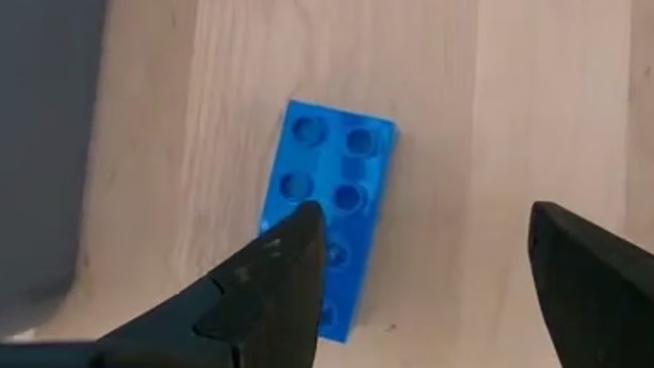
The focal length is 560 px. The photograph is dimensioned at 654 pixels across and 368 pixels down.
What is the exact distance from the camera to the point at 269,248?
0.282 feet

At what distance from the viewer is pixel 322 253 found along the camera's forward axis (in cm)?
10.0

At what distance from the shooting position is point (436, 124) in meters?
0.170

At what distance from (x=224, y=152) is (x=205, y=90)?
22 millimetres

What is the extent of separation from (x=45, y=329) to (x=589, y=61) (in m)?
0.195

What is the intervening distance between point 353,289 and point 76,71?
0.112m

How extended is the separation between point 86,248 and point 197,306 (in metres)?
0.140

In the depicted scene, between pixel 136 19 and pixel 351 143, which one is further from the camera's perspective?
pixel 136 19

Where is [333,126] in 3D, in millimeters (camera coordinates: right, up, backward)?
(2, 16, -157)

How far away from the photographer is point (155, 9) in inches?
7.52

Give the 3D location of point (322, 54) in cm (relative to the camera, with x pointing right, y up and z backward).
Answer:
(-0.1, 4.2, -17.8)

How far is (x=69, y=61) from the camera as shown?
17.8 centimetres

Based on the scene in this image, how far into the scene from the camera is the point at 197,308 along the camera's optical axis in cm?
6.8

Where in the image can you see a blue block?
[329,214]

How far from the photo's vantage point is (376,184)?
0.509 ft

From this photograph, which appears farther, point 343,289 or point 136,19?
point 136,19

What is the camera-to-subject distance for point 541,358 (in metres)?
0.162
